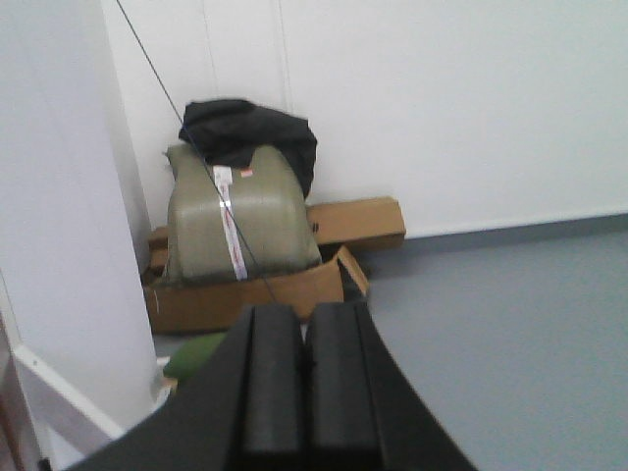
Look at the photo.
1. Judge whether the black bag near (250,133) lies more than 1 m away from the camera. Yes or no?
Yes
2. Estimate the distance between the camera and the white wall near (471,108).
Maybe 2.35 m.
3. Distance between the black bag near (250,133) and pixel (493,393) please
roughly 1.34 m
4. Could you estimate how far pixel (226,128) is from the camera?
I'd say 2.08 m.
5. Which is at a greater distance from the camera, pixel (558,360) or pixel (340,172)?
Pixel (340,172), I'd say.
